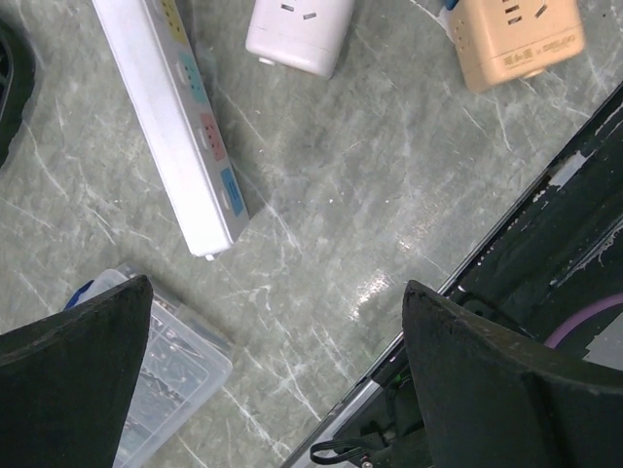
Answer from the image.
> Swiping the beige cube adapter at pixel x=517, y=36 away from the gripper: right or left, from the camera's view?
A) right
B) left
A)
> Dragging the beige cube adapter at pixel x=517, y=36 to the right in the image: away from the centre or toward the centre?
A) away from the centre
B) toward the centre
A)
